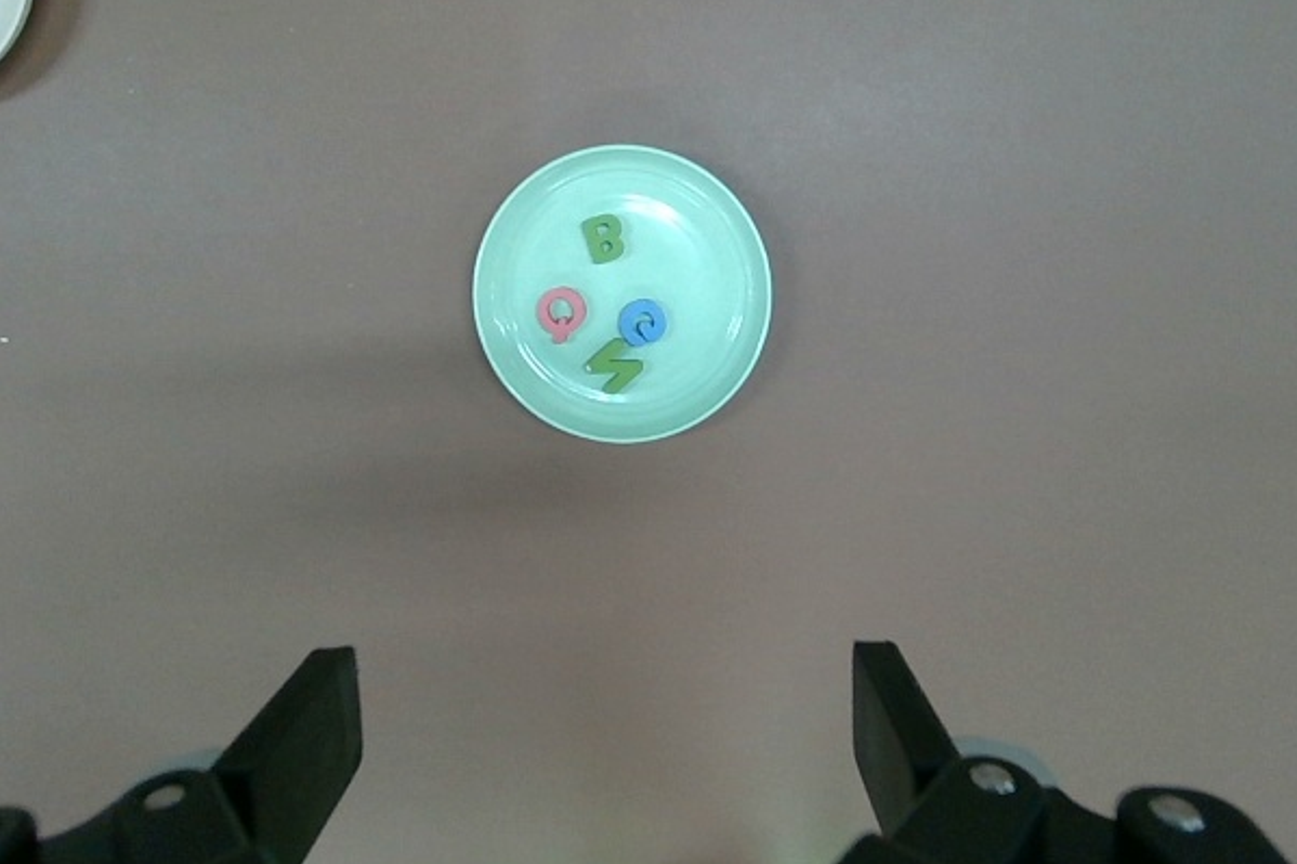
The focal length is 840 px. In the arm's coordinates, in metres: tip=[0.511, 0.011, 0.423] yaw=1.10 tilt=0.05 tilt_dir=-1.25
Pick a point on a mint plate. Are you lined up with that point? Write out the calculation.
Mint plate: at (700, 221)
Spot straight below the gripper: (662, 346)
Gap right in the image ≈ 0.026 m
Gap up in the image ≈ 0.085 m
Image right, in the arm's axes = (cos(yaw), sin(yaw)) = (cos(1.10), sin(1.10)) = (0.454, 0.891)
Image up, in the arm's axes = (-sin(yaw), cos(yaw)) = (-0.891, 0.454)
Move = gap right · image right + gap up · image up = 0.026 · (0.454, 0.891) + 0.085 · (-0.891, 0.454) = (-0.064, 0.062) m
Target = tip + move = (0.511, 0.011) + (-0.064, 0.062) = (0.447, 0.073) m
Distance to move = √((-0.064)² + 0.062²) = 0.089 m
Lined up (within 0.02 m)? 0.089 ≥ 0.02, so no
